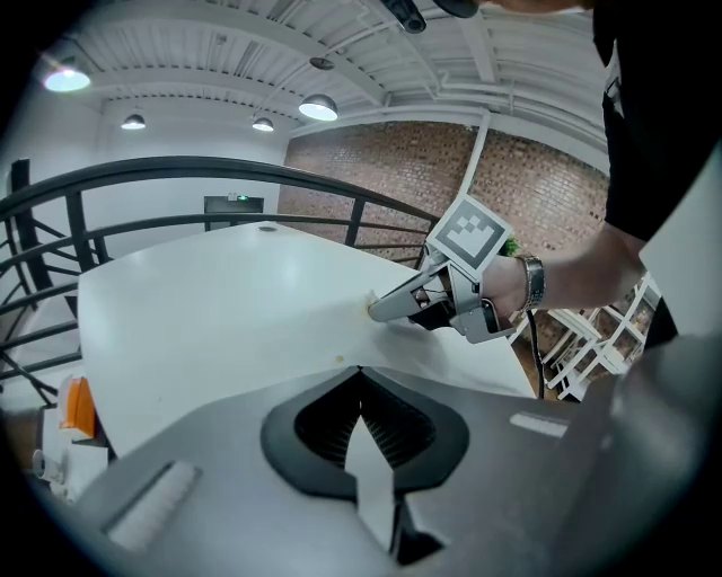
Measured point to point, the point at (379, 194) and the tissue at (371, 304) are 42.7 inches apart.
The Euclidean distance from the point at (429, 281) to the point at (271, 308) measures 8.0 inches.
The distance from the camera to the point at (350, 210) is 130.0 inches.
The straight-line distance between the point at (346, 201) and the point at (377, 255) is 54.4 inches.
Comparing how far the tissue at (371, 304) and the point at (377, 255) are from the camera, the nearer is the tissue at (371, 304).
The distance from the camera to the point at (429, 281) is 7.2 inches.
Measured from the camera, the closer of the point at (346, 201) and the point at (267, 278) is the point at (267, 278).
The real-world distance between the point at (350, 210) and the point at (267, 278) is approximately 134.3 inches.
